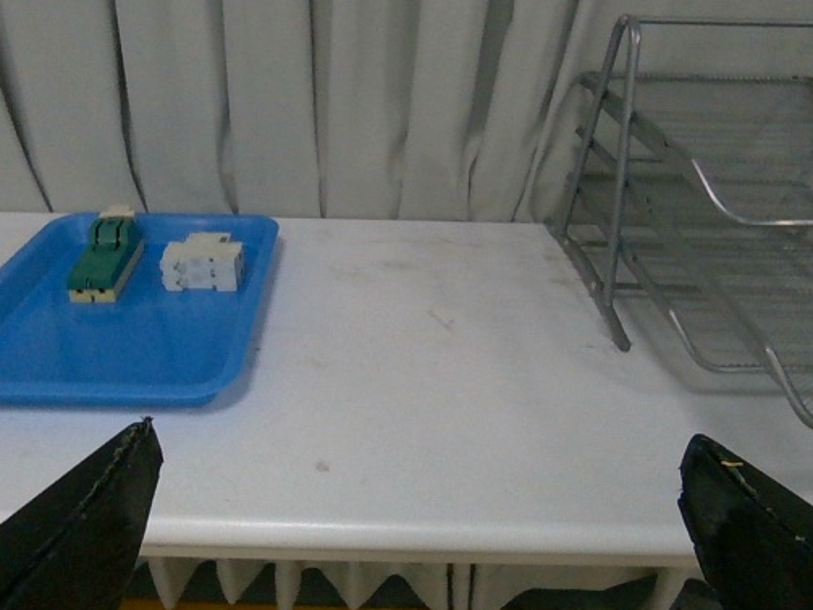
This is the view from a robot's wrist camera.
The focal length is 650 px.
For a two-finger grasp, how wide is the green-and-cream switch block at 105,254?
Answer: ~52 mm
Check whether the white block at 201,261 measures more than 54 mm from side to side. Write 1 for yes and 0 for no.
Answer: 1
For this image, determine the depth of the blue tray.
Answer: ~546 mm
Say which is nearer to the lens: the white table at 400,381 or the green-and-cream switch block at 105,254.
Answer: The white table
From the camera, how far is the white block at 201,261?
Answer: ~620 mm
